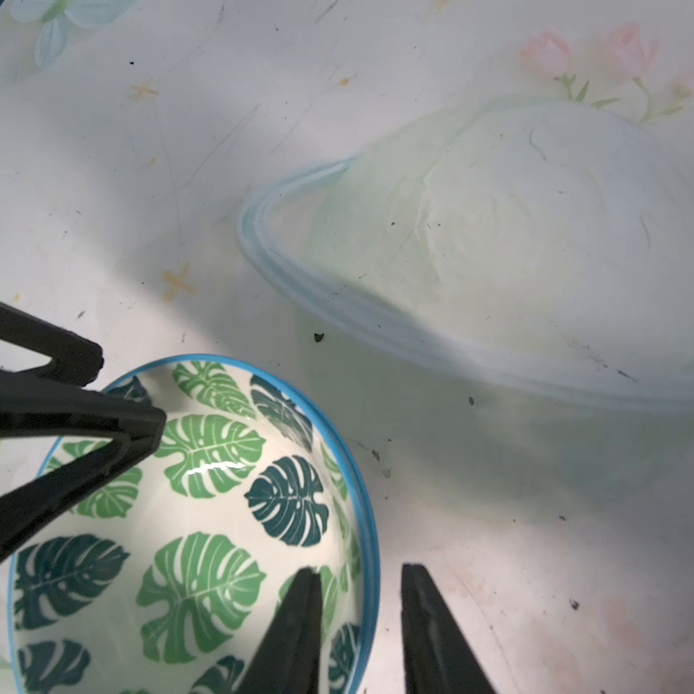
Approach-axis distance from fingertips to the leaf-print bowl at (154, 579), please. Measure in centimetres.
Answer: Roughly 3.3cm ahead of the tips.
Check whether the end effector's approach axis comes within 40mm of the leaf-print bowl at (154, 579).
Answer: no
